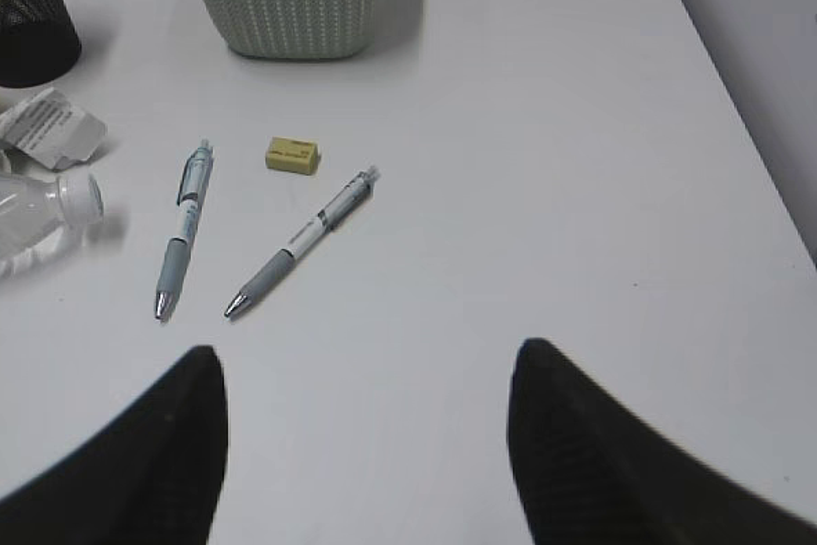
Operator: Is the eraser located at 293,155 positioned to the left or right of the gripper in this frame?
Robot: left
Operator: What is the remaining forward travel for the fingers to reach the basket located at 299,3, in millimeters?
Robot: 422 mm
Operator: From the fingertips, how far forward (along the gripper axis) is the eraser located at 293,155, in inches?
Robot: 13.8 in
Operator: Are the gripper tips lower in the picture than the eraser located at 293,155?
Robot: yes
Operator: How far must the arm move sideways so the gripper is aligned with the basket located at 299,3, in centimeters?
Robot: 4.3 cm left
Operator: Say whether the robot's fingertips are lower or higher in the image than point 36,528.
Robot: higher
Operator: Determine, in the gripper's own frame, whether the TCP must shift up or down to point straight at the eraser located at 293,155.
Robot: down
